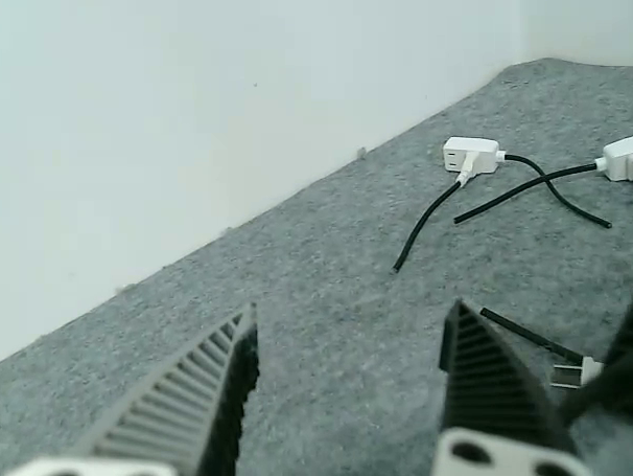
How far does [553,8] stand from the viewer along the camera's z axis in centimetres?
60.8

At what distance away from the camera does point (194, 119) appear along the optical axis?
0.438 m

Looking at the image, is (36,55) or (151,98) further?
(151,98)

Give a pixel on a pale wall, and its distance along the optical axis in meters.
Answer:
(185, 108), 0.430 meters

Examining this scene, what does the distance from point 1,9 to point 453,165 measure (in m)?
0.397

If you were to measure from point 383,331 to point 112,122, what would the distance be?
0.284m

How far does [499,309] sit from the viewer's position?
30.0cm

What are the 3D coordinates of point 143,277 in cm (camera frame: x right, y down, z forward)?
(-16.6, 3.8, 44.9)

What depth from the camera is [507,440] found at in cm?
7.9

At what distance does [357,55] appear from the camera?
1.712ft

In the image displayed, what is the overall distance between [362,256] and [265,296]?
0.086 m

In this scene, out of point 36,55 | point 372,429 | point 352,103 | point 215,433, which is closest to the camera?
point 215,433

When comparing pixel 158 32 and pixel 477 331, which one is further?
pixel 158 32

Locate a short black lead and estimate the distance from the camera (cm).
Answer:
[528, 335], 27.5 cm

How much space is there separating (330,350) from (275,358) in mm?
38

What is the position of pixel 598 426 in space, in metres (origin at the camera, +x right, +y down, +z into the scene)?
(0.132, 0.088, 0.223)

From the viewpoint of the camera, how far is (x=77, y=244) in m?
0.409

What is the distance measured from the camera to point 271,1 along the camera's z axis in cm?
44.8

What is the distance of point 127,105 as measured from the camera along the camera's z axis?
402 mm
